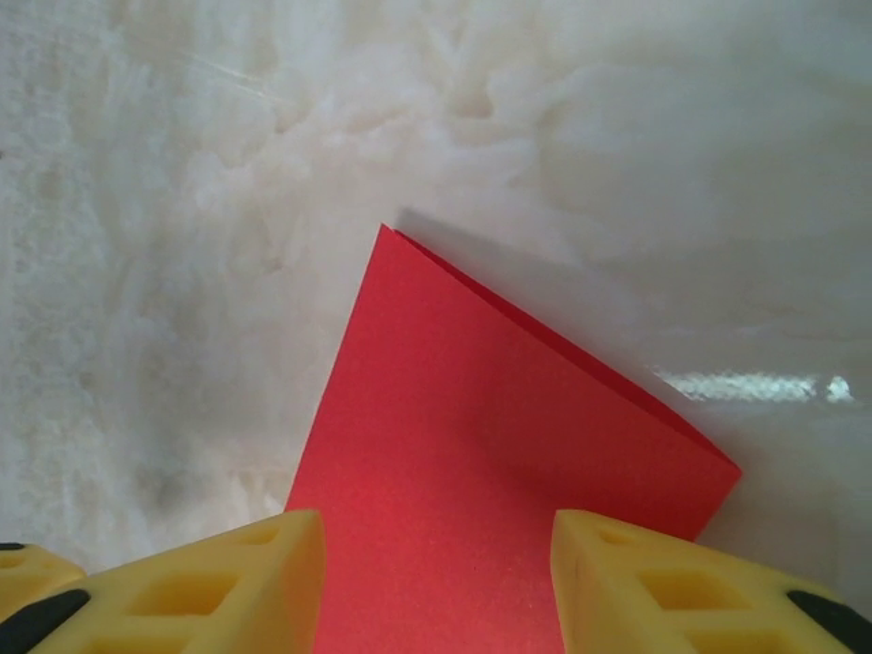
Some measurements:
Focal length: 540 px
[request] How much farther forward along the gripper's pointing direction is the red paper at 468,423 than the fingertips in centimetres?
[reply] 3.0
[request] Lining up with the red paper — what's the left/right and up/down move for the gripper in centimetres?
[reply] right 0.6; up 0.3
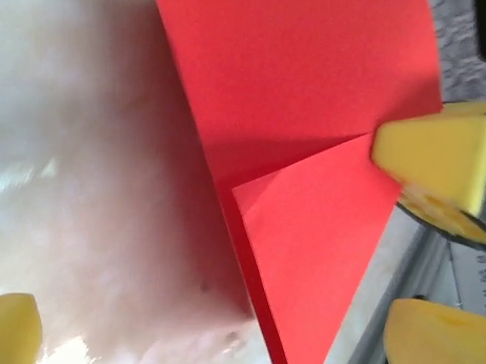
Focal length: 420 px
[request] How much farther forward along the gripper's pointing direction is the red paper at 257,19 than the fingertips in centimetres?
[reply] 7.6
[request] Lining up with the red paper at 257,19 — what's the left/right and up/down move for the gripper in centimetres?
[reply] right 1.4; up 5.5
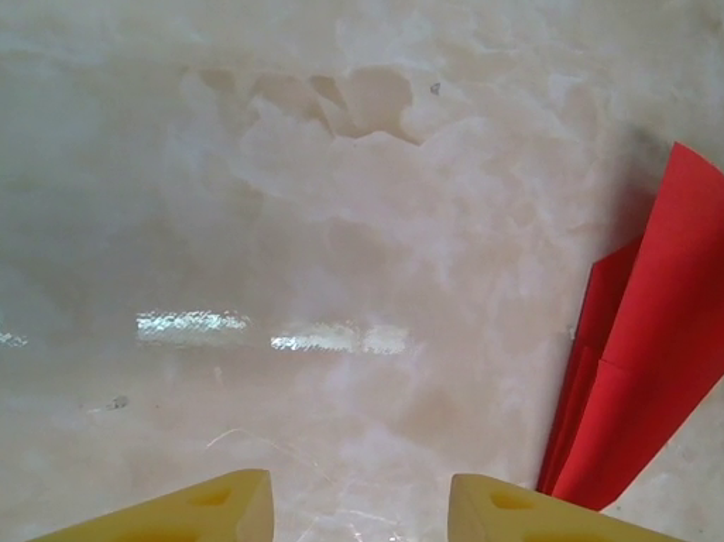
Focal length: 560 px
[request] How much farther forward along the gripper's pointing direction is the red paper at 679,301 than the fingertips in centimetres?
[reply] 15.0
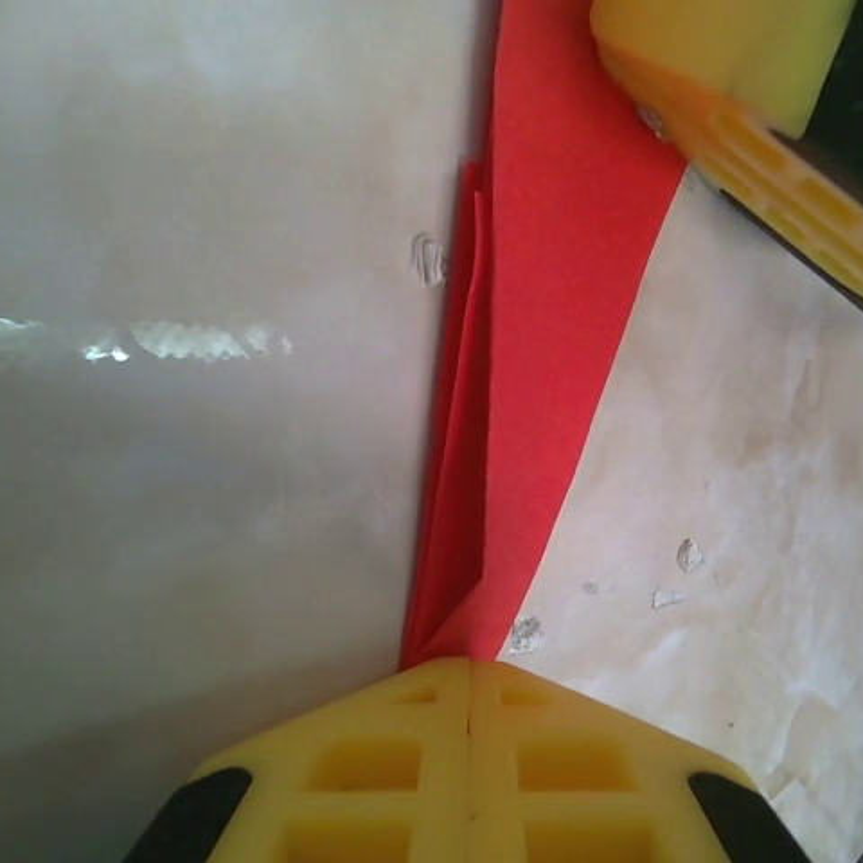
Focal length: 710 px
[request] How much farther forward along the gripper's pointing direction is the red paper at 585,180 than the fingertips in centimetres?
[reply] 3.2
